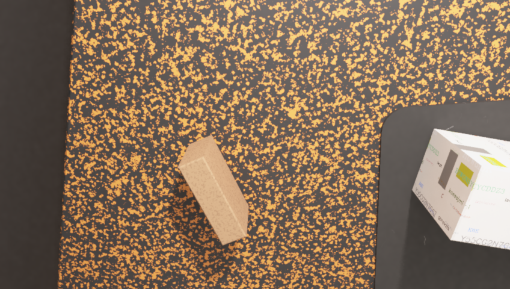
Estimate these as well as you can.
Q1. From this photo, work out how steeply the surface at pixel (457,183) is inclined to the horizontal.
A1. 90°

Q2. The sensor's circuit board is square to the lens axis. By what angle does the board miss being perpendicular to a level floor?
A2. 69°

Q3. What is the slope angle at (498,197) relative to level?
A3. 0°

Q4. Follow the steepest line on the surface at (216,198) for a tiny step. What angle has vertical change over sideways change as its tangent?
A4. 0°

